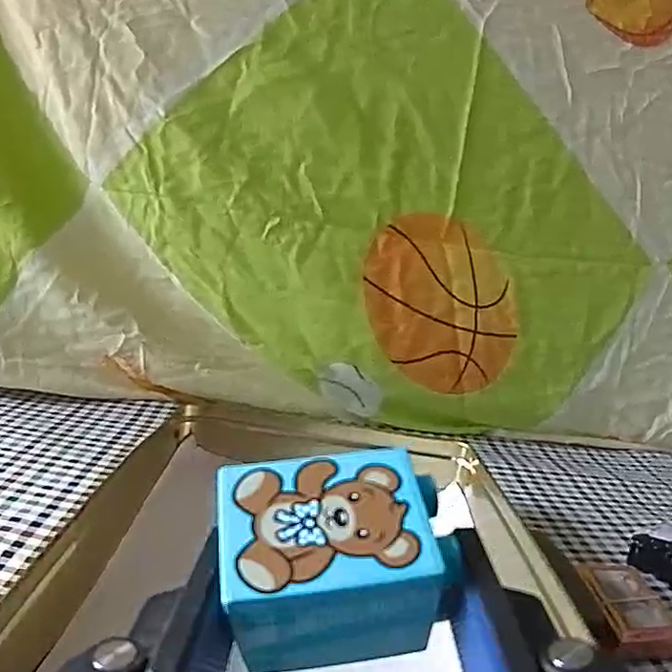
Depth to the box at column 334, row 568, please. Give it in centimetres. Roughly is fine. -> The box at column 334, row 568 sits about 10cm away.
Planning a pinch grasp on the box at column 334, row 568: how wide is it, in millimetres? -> Around 38mm, I'd say.
